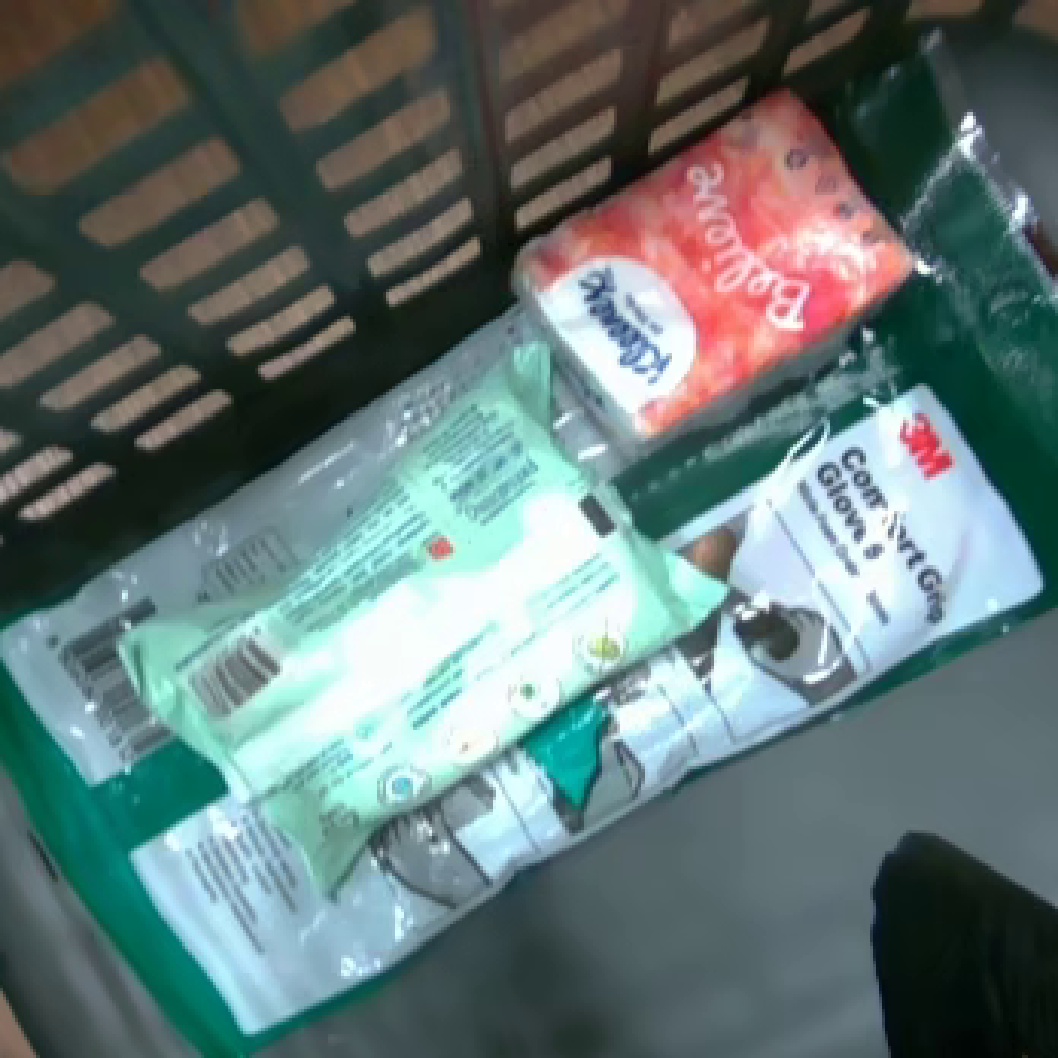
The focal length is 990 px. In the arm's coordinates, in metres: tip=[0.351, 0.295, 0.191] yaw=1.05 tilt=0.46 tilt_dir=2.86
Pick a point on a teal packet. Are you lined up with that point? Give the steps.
Teal packet: pixel (351, 682)
Spot straight below the gripper: (468, 688)
Offset right in the image ≈ -0.028 m
Offset up in the image ≈ 0.000 m
Image right, in the arm's axes = (cos(yaw), sin(yaw)) = (cos(1.05), sin(1.05)) = (0.498, 0.867)
Image up, in the arm's axes = (-sin(yaw), cos(yaw)) = (-0.867, 0.498)
Move = offset right · image right + offset up · image up = -0.028 · (0.498, 0.867) + 0.000 · (-0.867, 0.498) = (-0.014, -0.024) m
New position = tip + move = (0.351, 0.295) + (-0.014, -0.024) = (0.337, 0.271) m
Distance to move = √((-0.014)² + (-0.024)²) = 0.028 m
Lined up (within 0.02 m)? 0.028 ≥ 0.02, so no
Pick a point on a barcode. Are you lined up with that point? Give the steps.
Barcode: pixel (241, 667)
Spot straight below the gripper: (468, 688)
Offset right in the image ≈ -0.055 m
Offset up in the image ≈ 0.003 m
Image right, in the arm's axes = (cos(yaw), sin(yaw)) = (cos(1.05), sin(1.05)) = (0.498, 0.867)
Image up, in the arm's axes = (-sin(yaw), cos(yaw)) = (-0.867, 0.498)
Move = offset right · image right + offset up · image up = -0.055 · (0.498, 0.867) + 0.003 · (-0.867, 0.498) = (-0.030, -0.046) m
New position = tip + move = (0.351, 0.295) + (-0.030, -0.046) = (0.321, 0.249) m
Distance to move = √((-0.030)² + (-0.046)²) = 0.055 m
Lined up (within 0.02 m)? 0.055 ≥ 0.02, so no
